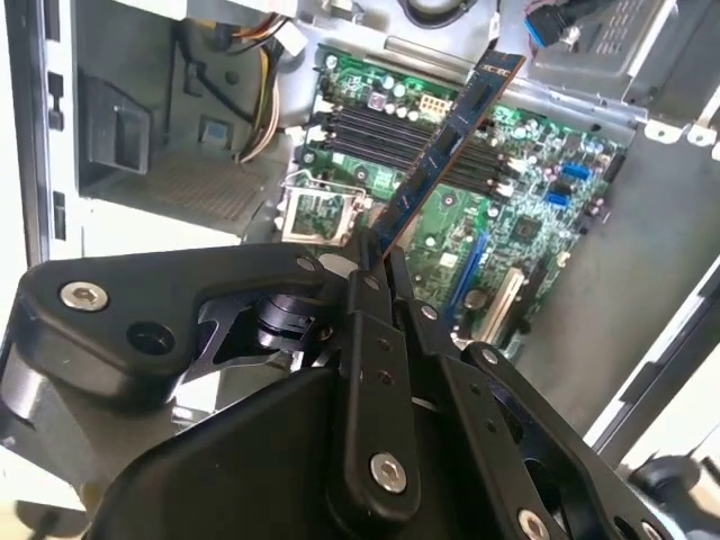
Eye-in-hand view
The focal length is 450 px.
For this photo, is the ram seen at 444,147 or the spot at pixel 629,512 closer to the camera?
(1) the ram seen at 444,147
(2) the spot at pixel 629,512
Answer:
2
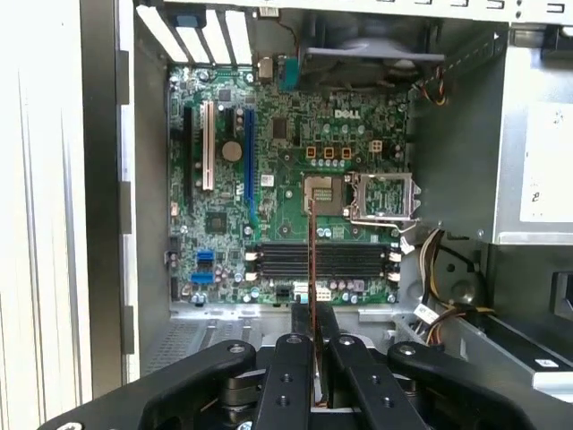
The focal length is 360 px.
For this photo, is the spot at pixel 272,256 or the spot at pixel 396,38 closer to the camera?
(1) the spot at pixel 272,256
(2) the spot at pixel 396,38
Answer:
2
